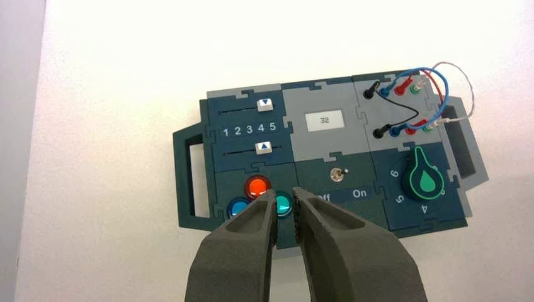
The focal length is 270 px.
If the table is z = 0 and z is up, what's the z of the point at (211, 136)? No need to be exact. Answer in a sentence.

Its height is 8 centimeters.

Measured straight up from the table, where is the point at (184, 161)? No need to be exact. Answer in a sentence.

It's 8 centimeters up.

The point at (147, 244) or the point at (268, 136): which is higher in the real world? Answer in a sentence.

The point at (268, 136) is higher.

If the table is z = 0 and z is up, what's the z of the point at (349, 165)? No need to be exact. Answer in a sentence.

It's 8 centimeters up.

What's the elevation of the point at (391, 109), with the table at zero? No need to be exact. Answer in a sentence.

Its height is 8 centimeters.

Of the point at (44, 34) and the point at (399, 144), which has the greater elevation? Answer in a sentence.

The point at (399, 144) is higher.

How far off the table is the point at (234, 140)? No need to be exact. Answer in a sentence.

Its height is 8 centimeters.

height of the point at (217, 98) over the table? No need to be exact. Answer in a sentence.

It's 8 centimeters up.

